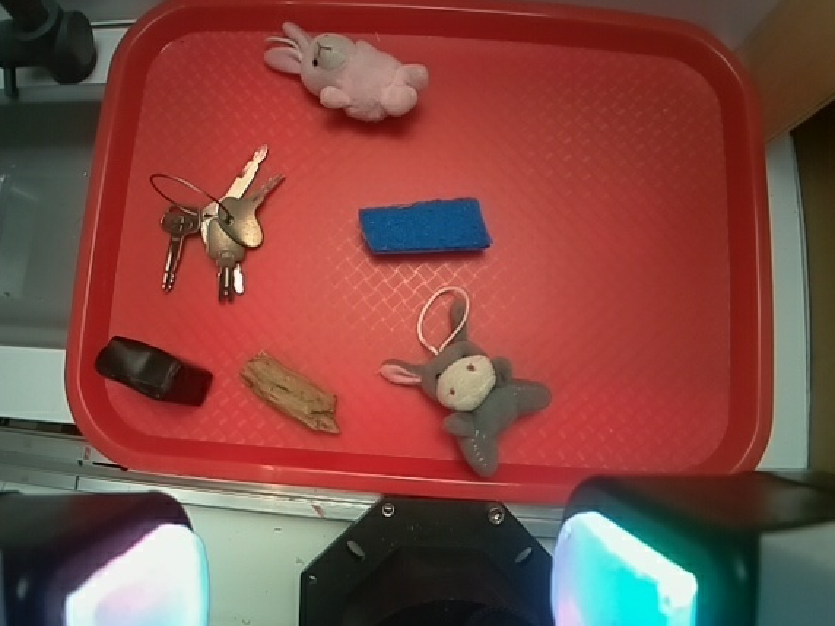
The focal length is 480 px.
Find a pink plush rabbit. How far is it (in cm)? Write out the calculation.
Location: (348, 70)
Edges: (329, 108), (356, 39)
Size in pixels = sqrt((356 - 329)**2 + (108 - 39)**2) = 74 px
Real size ~ 4.3 cm
Depth = focal length * real size / size in pixels = 480 * 4.3 / 74 = 27.9 cm
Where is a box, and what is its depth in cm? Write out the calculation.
Location: (152, 371)
Edges: (102, 350), (206, 396)
Size in pixels = sqrt((206 - 102)**2 + (396 - 350)**2) = 114 px
Real size ~ 6.1 cm
Depth = focal length * real size / size in pixels = 480 * 6.1 / 114 = 25.7 cm
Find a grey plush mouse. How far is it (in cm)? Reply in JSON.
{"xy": [472, 391], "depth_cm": 24.1}
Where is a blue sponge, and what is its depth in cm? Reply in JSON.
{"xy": [425, 226], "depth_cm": 27.0}
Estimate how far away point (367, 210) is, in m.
0.272
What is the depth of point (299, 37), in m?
0.294
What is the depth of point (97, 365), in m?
0.245
